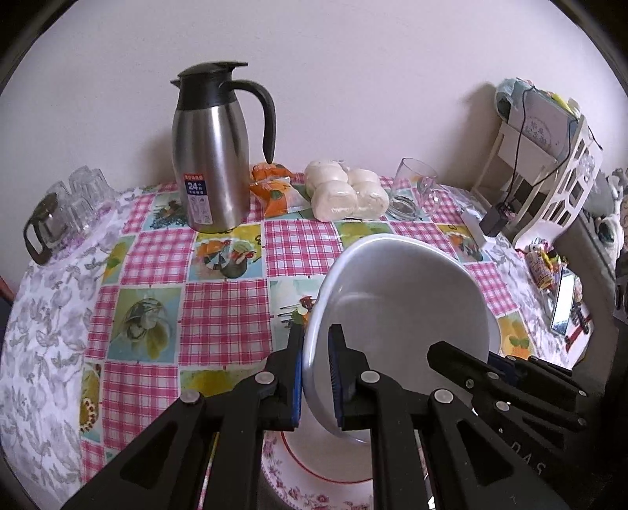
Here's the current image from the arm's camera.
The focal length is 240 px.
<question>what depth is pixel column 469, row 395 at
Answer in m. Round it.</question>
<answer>0.11 m</answer>
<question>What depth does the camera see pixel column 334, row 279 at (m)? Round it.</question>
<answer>0.11 m</answer>
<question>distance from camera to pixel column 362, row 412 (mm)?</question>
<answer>64 mm</answer>
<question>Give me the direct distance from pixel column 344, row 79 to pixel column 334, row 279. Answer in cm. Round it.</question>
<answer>50 cm</answer>
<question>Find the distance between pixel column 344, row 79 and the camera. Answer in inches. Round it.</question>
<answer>15 in</answer>
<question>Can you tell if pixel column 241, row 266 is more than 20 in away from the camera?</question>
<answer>no</answer>
